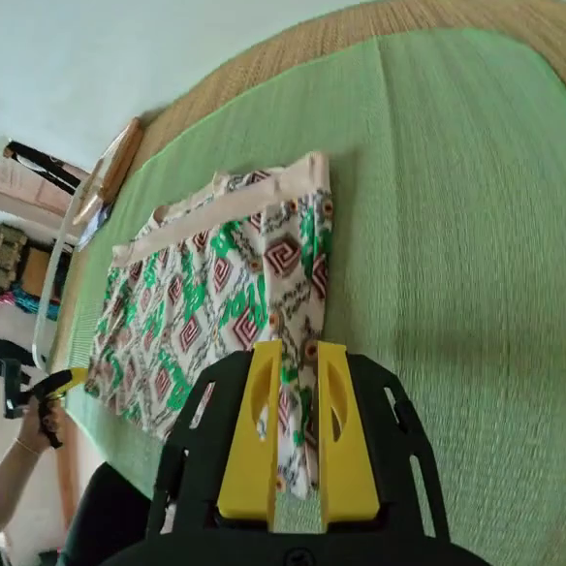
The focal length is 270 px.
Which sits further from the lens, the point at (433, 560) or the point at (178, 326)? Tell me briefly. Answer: That's the point at (178, 326).
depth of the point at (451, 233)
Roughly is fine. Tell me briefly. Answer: That's 19 cm.
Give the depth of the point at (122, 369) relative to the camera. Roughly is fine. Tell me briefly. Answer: I'd estimate 40 cm.
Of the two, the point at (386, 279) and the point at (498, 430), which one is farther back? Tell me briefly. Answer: I think the point at (386, 279).
